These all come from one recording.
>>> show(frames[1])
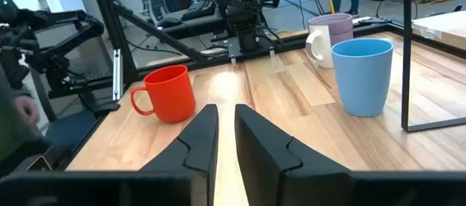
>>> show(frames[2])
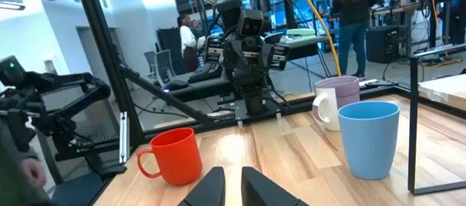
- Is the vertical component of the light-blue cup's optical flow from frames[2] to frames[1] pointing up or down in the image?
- Up.
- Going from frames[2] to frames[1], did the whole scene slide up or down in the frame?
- Up.
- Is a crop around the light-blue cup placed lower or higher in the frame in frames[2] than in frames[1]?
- Lower.
